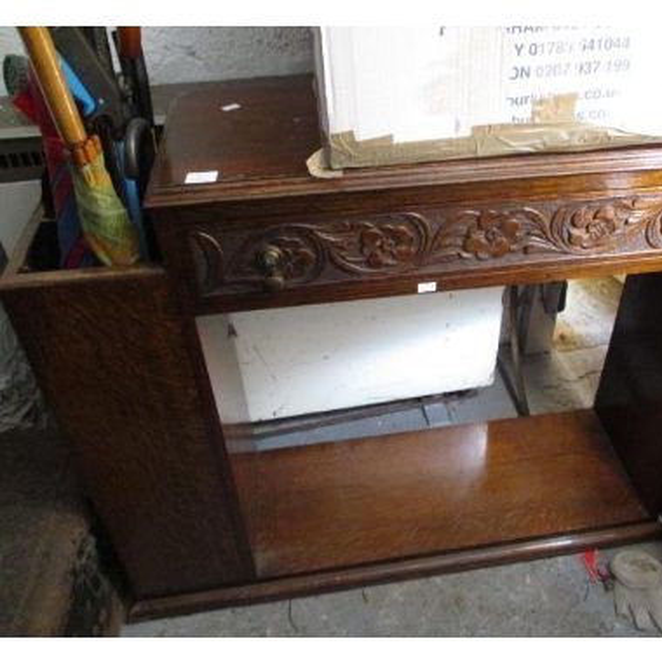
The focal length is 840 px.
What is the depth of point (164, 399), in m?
1.188
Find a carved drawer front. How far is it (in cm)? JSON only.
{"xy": [460, 237], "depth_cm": 112.4}
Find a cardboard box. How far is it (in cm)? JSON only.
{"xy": [532, 89], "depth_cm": 104.0}
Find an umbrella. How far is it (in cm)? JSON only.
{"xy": [84, 161], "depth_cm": 100.6}
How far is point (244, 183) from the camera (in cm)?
104.2
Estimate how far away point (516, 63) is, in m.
1.016
